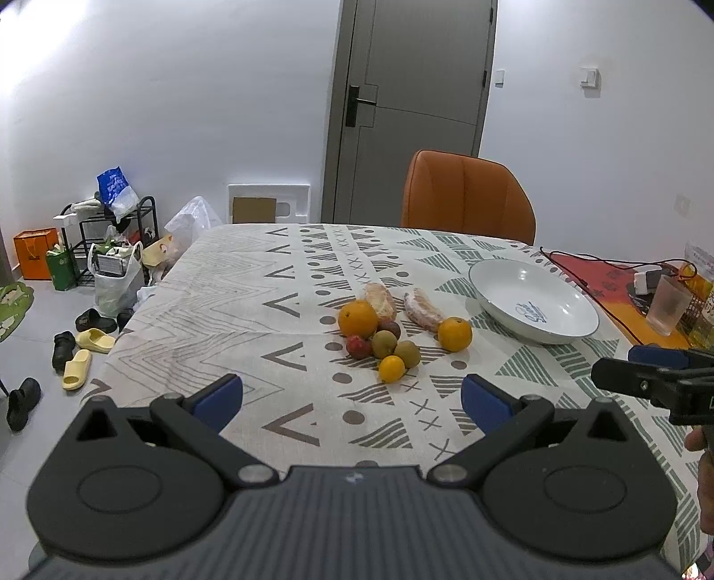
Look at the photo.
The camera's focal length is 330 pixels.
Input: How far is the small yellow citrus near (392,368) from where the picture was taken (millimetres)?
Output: around 295 mm
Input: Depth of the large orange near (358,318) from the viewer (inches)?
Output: around 13.1 in
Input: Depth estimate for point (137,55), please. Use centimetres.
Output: around 114.9 cm
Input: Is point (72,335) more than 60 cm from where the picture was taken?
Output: yes
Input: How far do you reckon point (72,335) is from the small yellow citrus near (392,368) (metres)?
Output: around 1.648 m
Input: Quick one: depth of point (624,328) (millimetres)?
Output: around 432 mm
